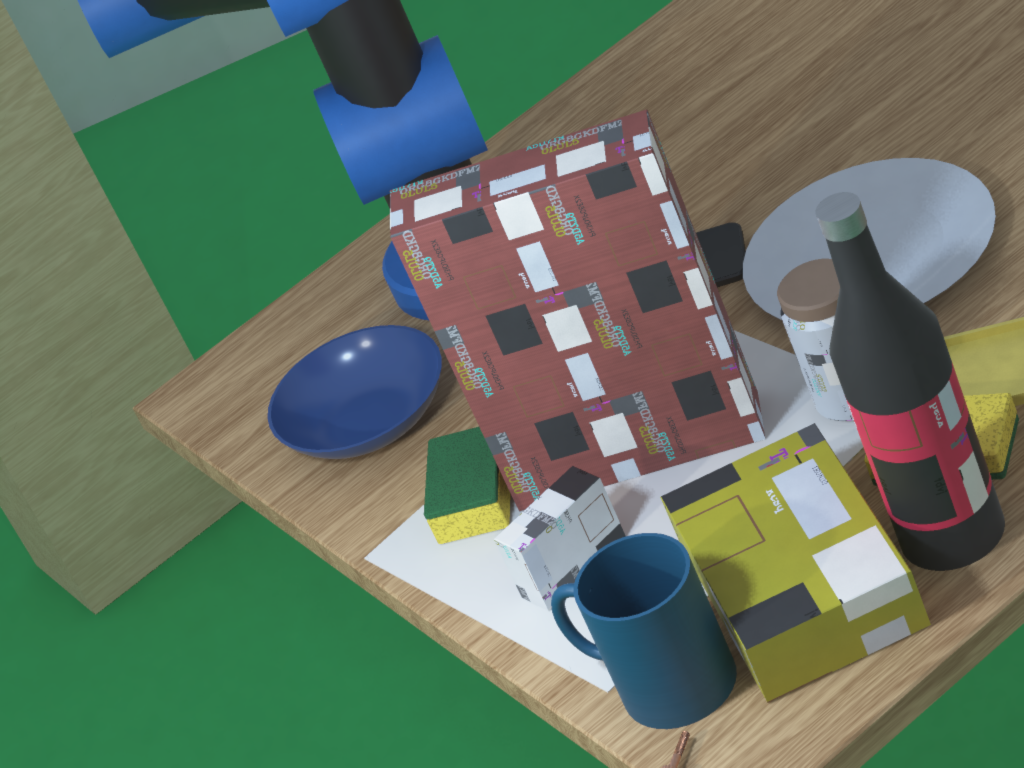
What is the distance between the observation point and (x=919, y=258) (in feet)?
7.897

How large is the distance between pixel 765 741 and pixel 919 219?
547 millimetres

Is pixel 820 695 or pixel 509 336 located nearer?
pixel 820 695

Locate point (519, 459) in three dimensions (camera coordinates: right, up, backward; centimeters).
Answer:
(0.6, -5.7, -231.3)

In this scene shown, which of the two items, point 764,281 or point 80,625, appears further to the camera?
point 80,625

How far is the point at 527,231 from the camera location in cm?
218.2

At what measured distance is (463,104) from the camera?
8.078 feet

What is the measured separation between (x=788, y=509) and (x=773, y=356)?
24.9 cm

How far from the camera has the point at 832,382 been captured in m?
2.262

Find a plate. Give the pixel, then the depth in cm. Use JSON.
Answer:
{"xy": [905, 222], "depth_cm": 244.8}

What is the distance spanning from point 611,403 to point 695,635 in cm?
26.2

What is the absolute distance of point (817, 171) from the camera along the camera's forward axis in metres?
2.547

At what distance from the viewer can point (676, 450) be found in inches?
91.08

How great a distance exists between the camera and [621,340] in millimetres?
2246

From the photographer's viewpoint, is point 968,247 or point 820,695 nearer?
point 820,695

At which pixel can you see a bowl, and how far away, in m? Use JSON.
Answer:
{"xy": [356, 392], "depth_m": 2.528}

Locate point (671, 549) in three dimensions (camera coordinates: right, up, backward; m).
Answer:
(0.110, -0.114, -2.104)

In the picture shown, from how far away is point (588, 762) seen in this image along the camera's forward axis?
3416 millimetres

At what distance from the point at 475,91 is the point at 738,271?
6.968 feet
